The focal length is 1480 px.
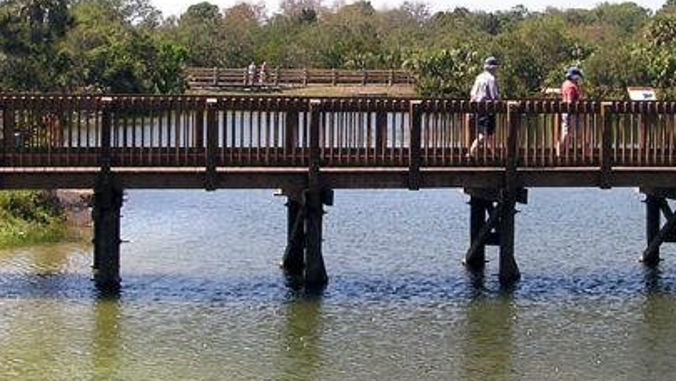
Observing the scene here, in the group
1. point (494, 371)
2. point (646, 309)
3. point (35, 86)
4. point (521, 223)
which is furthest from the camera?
point (35, 86)

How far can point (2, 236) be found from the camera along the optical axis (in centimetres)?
3067

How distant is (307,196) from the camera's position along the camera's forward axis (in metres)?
25.4

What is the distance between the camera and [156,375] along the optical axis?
63.6 feet

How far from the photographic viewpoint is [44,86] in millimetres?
60758

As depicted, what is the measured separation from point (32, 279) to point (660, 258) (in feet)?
40.6

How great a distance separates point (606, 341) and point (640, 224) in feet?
48.2

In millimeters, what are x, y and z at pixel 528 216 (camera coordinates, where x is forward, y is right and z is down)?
(37264, 4818, 658)

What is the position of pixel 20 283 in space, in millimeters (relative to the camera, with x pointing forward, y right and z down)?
(25585, -5405, 1575)

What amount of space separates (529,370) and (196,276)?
8.93 m

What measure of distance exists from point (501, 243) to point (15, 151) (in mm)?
8569

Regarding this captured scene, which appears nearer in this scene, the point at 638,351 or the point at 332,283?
the point at 638,351

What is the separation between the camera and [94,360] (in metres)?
20.2

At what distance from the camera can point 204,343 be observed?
21.3m

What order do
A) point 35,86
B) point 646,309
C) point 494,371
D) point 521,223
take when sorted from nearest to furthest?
1. point 494,371
2. point 646,309
3. point 521,223
4. point 35,86

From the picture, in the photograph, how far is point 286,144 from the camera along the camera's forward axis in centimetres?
2544

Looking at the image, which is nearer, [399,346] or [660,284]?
[399,346]

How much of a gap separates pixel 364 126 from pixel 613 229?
11210mm

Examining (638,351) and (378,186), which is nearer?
(638,351)

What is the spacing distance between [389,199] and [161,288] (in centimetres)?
1659

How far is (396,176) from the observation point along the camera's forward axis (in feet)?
83.9

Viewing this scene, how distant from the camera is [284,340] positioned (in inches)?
849

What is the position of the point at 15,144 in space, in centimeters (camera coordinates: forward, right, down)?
(2462, -530, -76)
